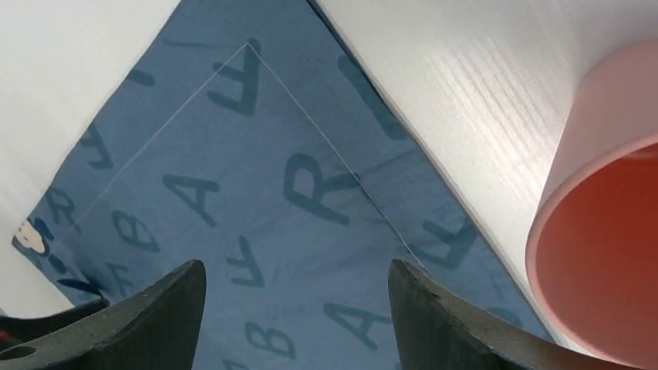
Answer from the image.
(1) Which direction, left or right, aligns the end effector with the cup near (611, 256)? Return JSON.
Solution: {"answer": "right"}
